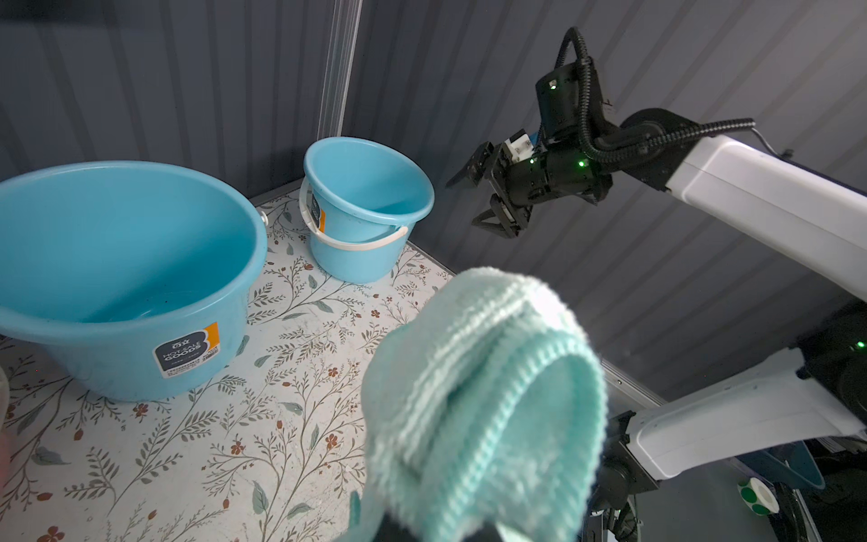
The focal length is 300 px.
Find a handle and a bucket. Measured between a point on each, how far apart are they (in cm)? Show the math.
Handle: at (356, 247), depth: about 47.7 cm
Bucket: at (137, 243), depth: about 36.2 cm
Gap across the image: about 23.4 cm
Depth gap = 47.7 - 36.2 = 11.5 cm
Total distance = sqrt(gap across the image^2 + depth gap^2) = sqrt(23.4^2 + 11.5^2) = 26.1 cm
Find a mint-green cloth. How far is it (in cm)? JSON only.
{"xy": [440, 427], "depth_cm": 7.1}
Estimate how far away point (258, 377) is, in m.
0.414
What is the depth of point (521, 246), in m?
0.668
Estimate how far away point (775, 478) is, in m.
0.620
